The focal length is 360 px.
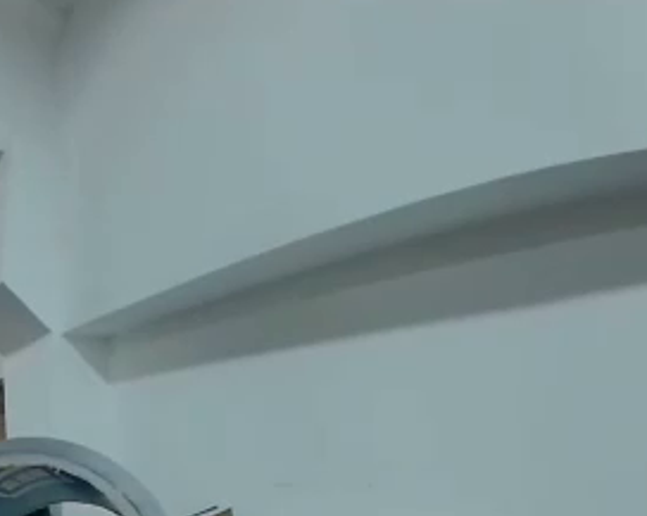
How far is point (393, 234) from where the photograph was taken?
2.175 ft

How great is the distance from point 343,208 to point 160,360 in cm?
60.0

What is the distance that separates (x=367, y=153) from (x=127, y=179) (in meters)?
0.583

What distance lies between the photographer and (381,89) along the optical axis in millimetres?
646

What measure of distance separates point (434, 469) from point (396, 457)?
7.0cm

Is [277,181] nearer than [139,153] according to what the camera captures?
Yes

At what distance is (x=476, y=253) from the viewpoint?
2.202 feet

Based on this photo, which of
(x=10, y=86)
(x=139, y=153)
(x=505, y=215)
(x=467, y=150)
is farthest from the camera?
(x=10, y=86)

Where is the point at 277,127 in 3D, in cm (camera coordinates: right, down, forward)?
(-7.6, -24.6, 70.1)

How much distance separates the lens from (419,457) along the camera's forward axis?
1.943 feet

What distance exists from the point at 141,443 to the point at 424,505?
71.7 cm

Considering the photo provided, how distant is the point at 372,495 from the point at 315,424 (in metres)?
0.175

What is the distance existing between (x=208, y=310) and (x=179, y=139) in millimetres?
404

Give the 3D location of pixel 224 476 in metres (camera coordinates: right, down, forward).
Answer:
(-0.198, 0.486, 0.687)

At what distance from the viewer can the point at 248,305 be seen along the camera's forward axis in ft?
2.604

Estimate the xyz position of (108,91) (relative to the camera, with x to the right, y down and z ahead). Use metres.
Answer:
(-0.604, -0.559, 0.998)

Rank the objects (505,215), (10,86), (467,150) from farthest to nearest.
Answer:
(10,86) → (505,215) → (467,150)

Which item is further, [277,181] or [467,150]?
[277,181]

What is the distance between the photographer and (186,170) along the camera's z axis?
76.1 centimetres

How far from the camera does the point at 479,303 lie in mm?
645

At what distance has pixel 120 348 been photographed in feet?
2.958

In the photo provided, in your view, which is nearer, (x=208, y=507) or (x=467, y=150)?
(x=467, y=150)

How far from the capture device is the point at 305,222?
621mm
